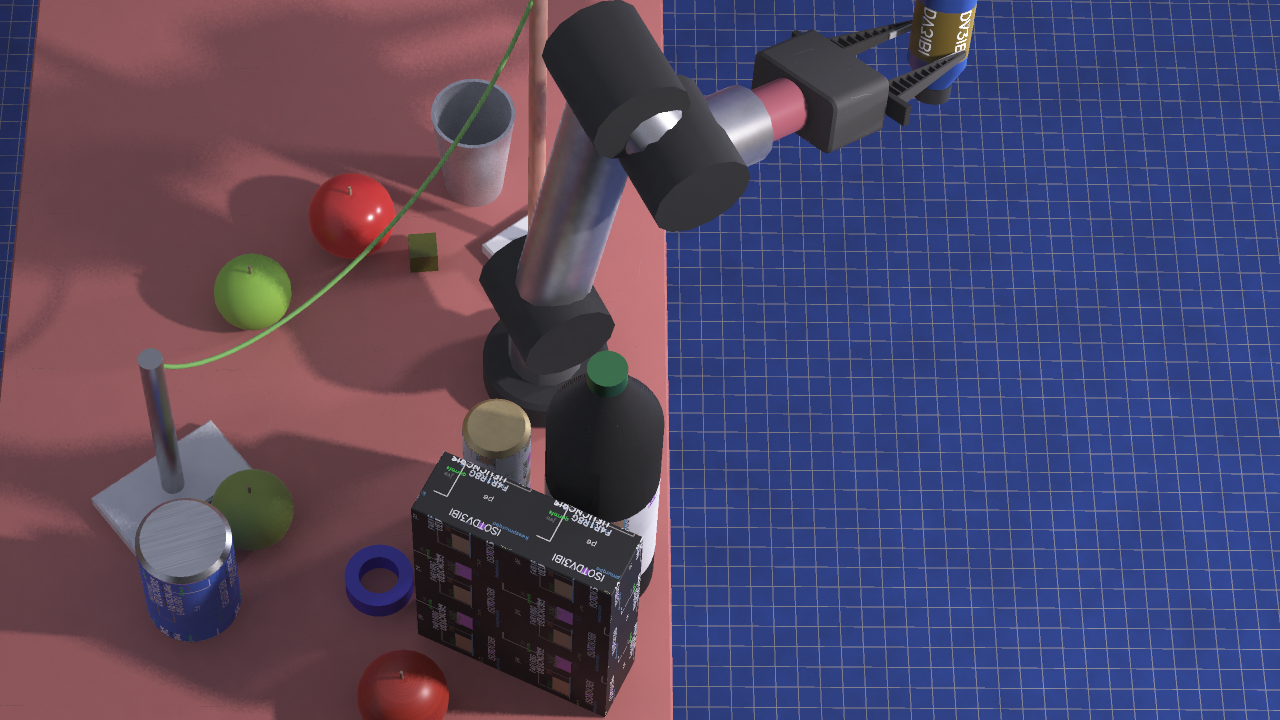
(1) From this vantage point, how far off is the surface at (804, 197)? Answer in a sentence.
Solution: That's 12.4 ft.
(2) From this vantage point, how far off is the block at (423, 252)? Answer in a sentence.
Solution: That's 9.3 ft.
(3) From this vantage point, how far off is the box at (526, 583)? Answer in a sentence.
Solution: That's 8.2 ft.
(4) From this vantage point, how far off is the can at (188, 569)? Answer in a sentence.
Solution: That's 8.4 ft.
(5) From this vantage point, how far off is the surface at (545, 271)? Answer in a sentence.
Solution: That's 8.6 ft.
(6) From this vantage point, how far off is the surface at (320, 199)? Answer in a sentence.
Solution: That's 9.2 ft.
(7) Is the surface at (847, 431) or is the surface at (459, 153) the farther one from the camera? Answer in a sentence.
Solution: My answer is the surface at (847, 431).
